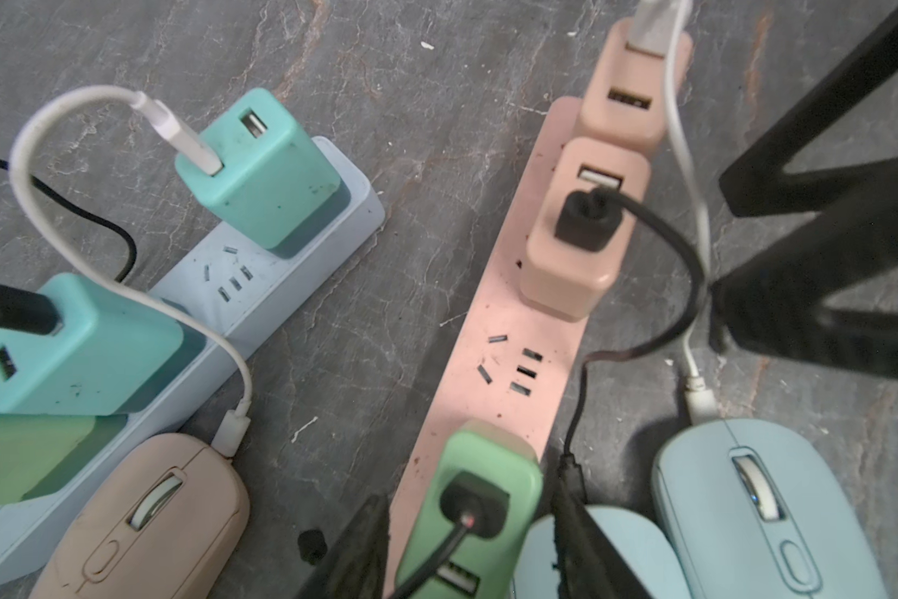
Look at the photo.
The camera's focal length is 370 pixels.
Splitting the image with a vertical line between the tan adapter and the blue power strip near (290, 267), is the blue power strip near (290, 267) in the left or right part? left
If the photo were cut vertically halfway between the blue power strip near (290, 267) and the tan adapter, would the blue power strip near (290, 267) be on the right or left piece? left
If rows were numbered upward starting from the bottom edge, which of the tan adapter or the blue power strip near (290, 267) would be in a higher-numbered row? the tan adapter
